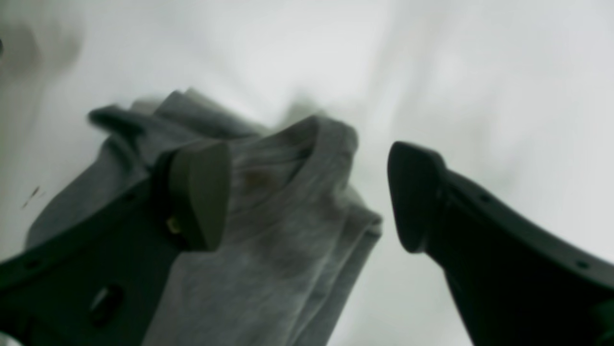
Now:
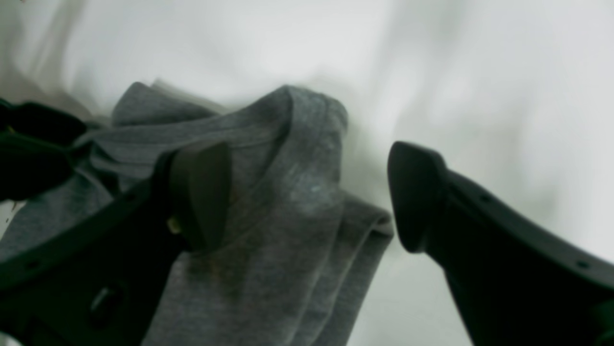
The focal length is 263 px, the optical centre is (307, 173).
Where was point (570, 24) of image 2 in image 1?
[526, 74]
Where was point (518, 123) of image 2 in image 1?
[483, 148]
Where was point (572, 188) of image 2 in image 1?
[520, 201]
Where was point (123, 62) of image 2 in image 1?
[150, 65]
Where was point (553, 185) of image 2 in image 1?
[506, 198]
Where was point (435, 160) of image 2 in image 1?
on the gripper
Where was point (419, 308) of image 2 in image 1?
[398, 291]
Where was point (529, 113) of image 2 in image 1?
[491, 141]
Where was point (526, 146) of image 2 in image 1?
[488, 167]
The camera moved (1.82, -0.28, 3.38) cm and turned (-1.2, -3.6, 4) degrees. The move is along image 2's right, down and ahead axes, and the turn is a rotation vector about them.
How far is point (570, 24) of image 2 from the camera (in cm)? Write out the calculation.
In image 1: (526, 74)
Lens distortion: too large to triangulate
Depth ≈ 15.5 cm
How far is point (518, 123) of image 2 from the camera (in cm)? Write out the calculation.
In image 1: (483, 148)
Lens distortion: small
Without the rotation = (483, 148) rotated by (1.2, 3.6, -4) degrees = (506, 128)
Parallax in x = 506 − 518 = -12 px
Pixels from centre = 506 − 307 = 199 px
Depth = (focal length × move right − pixels from centre × move ahead) / parallax = (263 × 1.82 − 199 × 3.38) / (-12) = (478.66 − 672.62) / (-12) = -193.96 / (-12) = 16.2 cm
